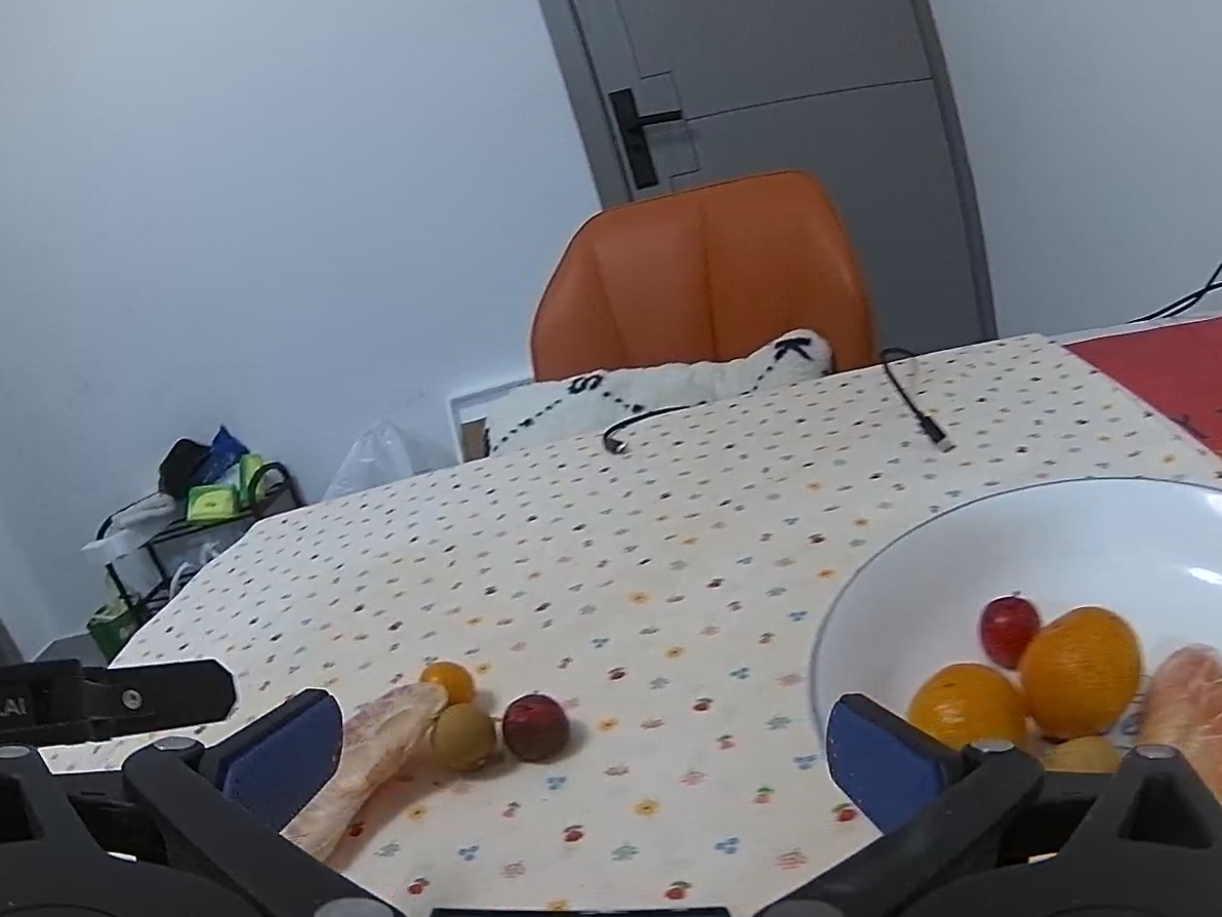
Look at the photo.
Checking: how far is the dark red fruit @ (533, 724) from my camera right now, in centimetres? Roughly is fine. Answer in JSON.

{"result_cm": 27}

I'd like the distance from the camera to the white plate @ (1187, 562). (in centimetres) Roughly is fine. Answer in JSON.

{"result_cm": 22}

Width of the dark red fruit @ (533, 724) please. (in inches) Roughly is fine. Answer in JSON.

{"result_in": 1}

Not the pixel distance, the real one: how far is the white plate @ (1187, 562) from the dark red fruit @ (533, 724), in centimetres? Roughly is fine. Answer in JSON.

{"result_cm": 26}

